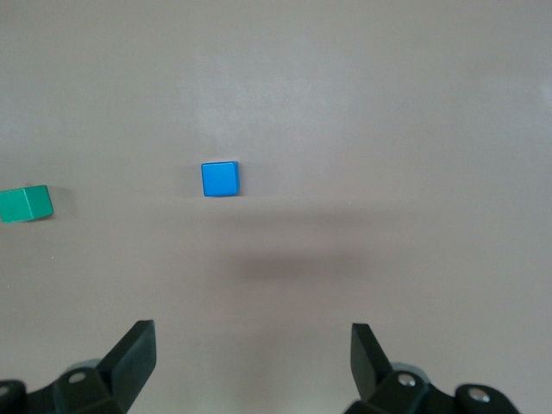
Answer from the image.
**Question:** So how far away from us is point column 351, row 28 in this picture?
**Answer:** ~50.7cm

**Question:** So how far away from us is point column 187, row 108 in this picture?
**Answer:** ~52.9cm

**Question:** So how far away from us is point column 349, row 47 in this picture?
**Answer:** ~51.2cm

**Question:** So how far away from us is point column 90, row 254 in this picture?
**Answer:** ~57.2cm

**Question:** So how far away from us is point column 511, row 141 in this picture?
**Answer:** ~53.6cm

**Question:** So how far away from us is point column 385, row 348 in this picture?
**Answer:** ~60.1cm

